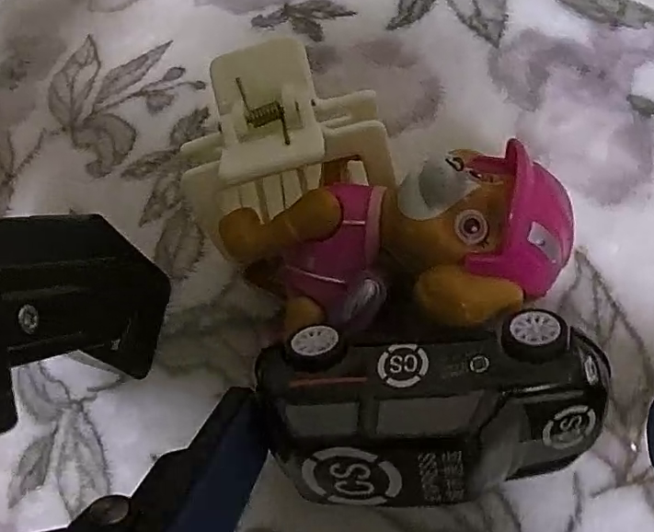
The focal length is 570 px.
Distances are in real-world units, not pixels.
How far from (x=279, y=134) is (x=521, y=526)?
0.103 meters

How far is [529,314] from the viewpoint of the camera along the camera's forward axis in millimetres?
105

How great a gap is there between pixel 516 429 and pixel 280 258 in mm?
64

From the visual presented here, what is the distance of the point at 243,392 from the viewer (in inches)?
4.33

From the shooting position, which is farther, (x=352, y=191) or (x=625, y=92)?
(x=625, y=92)

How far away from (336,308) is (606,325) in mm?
66

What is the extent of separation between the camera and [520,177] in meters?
0.110

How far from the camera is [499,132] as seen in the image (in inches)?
6.06

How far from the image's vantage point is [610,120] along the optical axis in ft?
0.480

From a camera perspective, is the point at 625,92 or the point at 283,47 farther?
the point at 625,92

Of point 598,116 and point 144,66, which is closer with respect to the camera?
point 598,116

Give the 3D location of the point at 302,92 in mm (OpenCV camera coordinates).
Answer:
(-6, -38, 121)

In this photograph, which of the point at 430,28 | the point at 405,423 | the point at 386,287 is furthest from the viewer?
the point at 430,28

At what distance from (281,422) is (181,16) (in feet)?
0.572

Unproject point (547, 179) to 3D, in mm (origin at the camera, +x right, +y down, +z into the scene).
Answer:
(47, -19, 114)

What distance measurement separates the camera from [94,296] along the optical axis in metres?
0.121

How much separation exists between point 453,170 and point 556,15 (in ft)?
0.311

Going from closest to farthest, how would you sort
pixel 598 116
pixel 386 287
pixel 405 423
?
pixel 405 423, pixel 386 287, pixel 598 116

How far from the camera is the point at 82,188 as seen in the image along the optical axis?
0.603ft

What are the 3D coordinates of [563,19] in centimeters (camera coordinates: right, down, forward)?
(7.6, -8.3, 16.3)

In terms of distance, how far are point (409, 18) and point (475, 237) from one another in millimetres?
105

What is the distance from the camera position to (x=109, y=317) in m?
0.127

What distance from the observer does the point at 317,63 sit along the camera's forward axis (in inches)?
7.11
